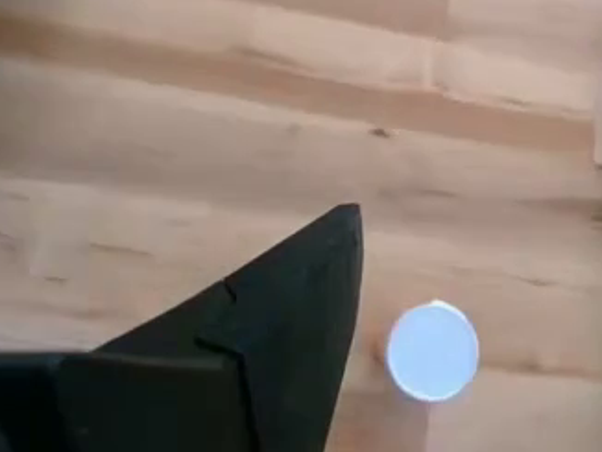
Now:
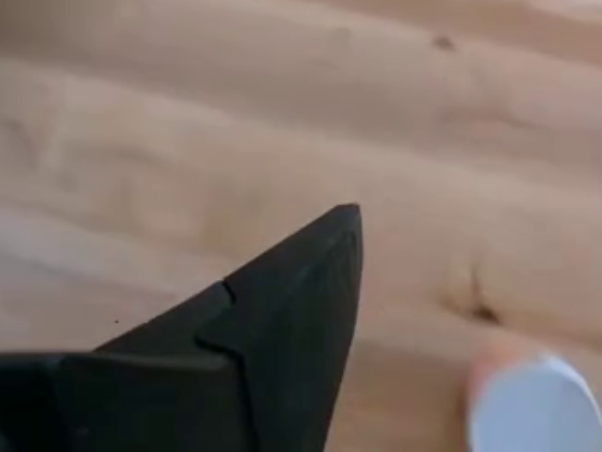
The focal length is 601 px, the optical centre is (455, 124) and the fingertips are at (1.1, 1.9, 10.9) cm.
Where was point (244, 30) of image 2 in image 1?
[207, 131]
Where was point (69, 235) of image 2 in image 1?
[65, 328]
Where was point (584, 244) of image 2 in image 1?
[501, 290]
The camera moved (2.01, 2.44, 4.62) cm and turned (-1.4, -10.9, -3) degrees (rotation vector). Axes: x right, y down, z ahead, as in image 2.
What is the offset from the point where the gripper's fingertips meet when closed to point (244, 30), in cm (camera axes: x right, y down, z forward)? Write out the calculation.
Same point in image 1: (207, 131)
Lens distortion: small
Without the rotation = (207, 131) rotated by (1.4, 10.9, 3) degrees = (333, 107)
Shift in x = 333 - 244 = 89 px
Pixels from centre = 333 - 455 = -122 px
Depth = (focal length * move right - pixels from centre * move ahead) / shift = (601 * 2.01 - (-122) * 4.62) / 89 = (1208.01 - (-563.64)) / 89 = 1771.65 / 89 = 19.9 cm
Right of the camera = (x - centre x) * depth / focal length = (244 - 455) * 19.9 / 601 = -7.0 cm
Down from the camera = (y - centre y) * depth / focal length = (30 - 124) * 19.9 / 601 = -3.1 cm
Offset = (right, down, depth) - fingertips = (-7.0, -3.1, 19.9) - (1.1, 1.9, 10.9) = (-8.1, -5.0, 9.0) cm
Is that point where the fingertips would close? no
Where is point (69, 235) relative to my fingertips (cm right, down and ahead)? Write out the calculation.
Same point in image 1: (65, 328)
Lens distortion: small
Without the rotation = (65, 328) rotated by (1.4, 10.9, 3) degrees = (205, 277)
Shift in x = 205 - 69 = 136 px
Pixels from centre = 205 - 455 = -250 px
Depth = (focal length * move right - pixels from centre * move ahead) / shift = (601 * 2.01 - (-250) * 4.62) / 136 = (1208.01 - (-1155)) / 136 = 2363.01 / 136 = 17.4 cm
Right of the camera = (x - centre x) * depth / focal length = (69 - 455) * 17.4 / 601 = -11.2 cm
Down from the camera = (y - centre y) * depth / focal length = (235 - 124) * 17.4 / 601 = 3.2 cm
Offset = (right, down, depth) - fingertips = (-11.2, 3.2, 17.4) - (1.1, 1.9, 10.9) = (-12.3, 1.3, 6.5) cm
Is that point where the fingertips would close? no
